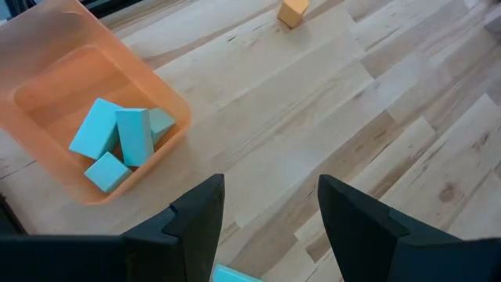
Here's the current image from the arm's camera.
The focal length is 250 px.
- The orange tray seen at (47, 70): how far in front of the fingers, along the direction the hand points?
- 20.6 cm forward.
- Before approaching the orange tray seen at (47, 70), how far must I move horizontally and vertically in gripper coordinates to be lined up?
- Move 25.0 cm left and 3.6 cm up.
